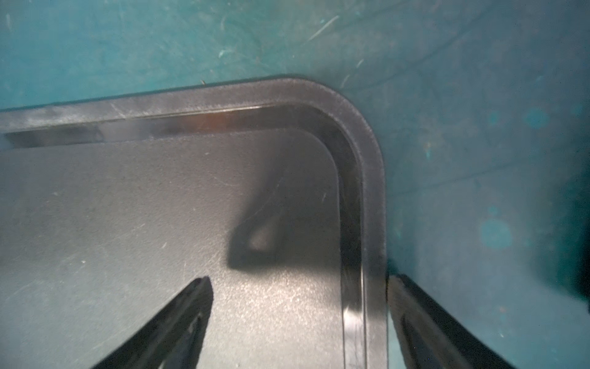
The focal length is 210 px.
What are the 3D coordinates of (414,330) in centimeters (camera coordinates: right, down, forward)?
(4.7, 5.4, 7.9)

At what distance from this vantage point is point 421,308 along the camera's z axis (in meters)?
0.072

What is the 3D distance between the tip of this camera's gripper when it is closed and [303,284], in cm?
0.9

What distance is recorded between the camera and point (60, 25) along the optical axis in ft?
0.362

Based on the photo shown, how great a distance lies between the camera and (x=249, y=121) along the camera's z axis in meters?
0.098

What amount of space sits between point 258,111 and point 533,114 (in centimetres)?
11.4

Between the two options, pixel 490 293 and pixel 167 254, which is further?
pixel 167 254

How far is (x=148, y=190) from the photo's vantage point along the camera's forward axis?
0.111 meters

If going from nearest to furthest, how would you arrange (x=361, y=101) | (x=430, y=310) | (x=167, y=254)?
(x=430, y=310), (x=361, y=101), (x=167, y=254)

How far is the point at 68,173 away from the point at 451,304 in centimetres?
20.9

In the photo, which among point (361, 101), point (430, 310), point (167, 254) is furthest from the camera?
point (167, 254)

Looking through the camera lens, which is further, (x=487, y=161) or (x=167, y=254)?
(x=167, y=254)

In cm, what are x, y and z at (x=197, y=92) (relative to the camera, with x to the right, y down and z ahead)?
(-4.6, -3.9, 10.0)

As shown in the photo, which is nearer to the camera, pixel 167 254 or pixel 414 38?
pixel 414 38

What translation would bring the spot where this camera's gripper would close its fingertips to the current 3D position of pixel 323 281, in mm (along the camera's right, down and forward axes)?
(10, -4, 7)

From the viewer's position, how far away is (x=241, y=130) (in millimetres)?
100

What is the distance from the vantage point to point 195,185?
0.352 feet

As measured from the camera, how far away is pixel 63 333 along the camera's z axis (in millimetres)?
131

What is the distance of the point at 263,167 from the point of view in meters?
0.101

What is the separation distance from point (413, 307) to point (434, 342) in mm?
11

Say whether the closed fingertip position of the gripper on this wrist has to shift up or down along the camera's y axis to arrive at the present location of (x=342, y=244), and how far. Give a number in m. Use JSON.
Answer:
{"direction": "up", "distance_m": 0.022}

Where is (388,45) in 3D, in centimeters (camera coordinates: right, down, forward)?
(4.1, -5.3, 8.8)

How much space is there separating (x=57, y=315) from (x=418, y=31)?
24.8 cm

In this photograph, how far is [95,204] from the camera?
0.117 m

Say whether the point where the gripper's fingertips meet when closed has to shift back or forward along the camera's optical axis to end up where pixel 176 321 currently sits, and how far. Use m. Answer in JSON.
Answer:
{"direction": "back", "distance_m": 0.020}

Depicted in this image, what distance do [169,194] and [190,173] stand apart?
0.017 meters

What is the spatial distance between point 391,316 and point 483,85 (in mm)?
101
